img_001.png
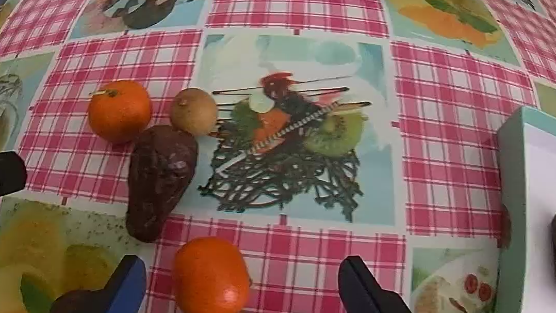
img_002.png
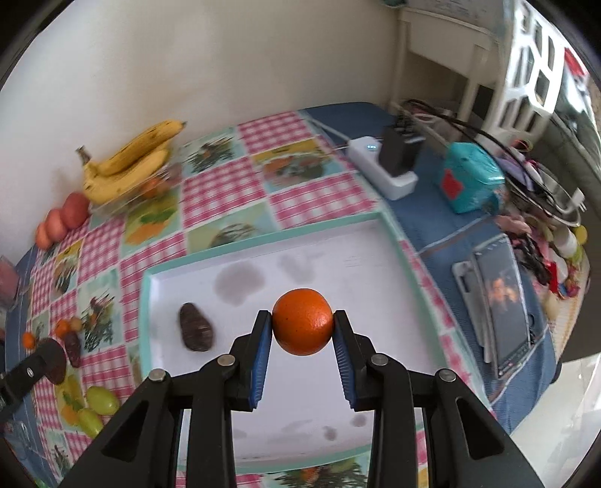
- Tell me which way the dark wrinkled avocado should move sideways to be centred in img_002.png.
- right
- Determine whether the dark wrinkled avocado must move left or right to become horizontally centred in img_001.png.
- right
